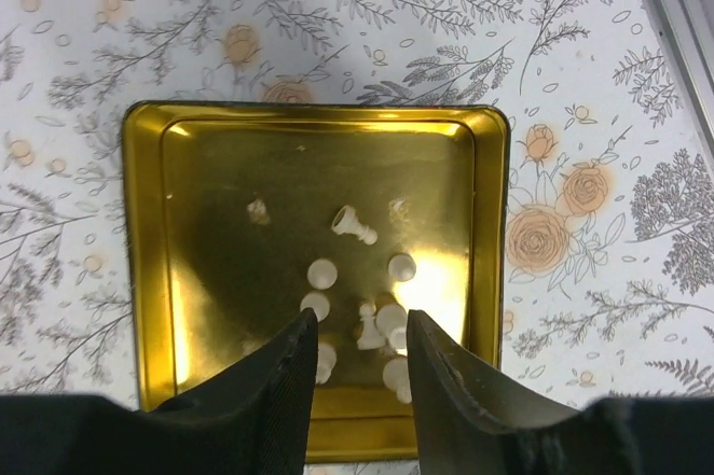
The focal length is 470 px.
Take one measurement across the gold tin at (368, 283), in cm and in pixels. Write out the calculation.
True span ≈ 16.9 cm
Opposite edges: (133, 280), (501, 285)
Span in pixels = √((501 − 133)² + (285 − 280)²) = 368 px
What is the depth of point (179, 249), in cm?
25.3
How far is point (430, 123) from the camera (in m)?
0.255
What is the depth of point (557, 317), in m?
0.279
